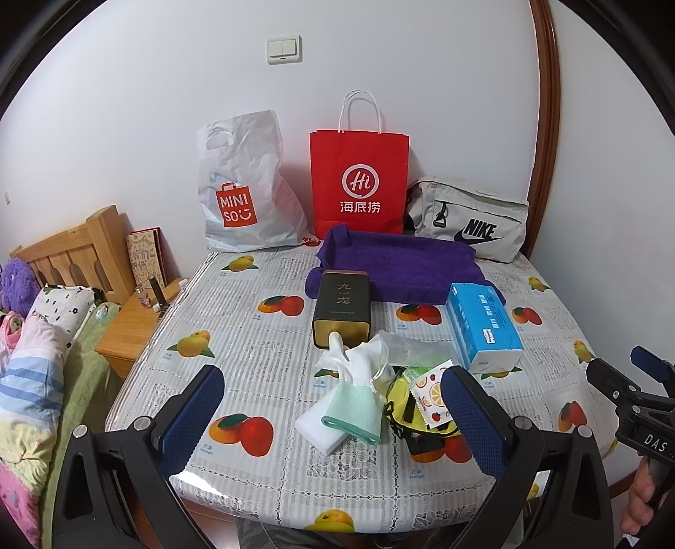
Input: does the camera sit more than 89 centimetres from point column 216, row 196
Reply YES or NO.
Output: NO
Input: How far does the camera sit from point column 517, row 189? (Unit: centimetres)
Output: 65.0
Input: How far into the scene is point column 252, row 275, counting from the camera? (Unit: centimetres)
Output: 53.0
Input: Report the point-to-point distance between point column 393, row 434 and point column 467, row 453. (Unit: centimetres)
Output: 10.0
Input: Give me the direct distance from point column 527, row 345 to point column 231, row 470. (Unit: centimetres)
Output: 50.5
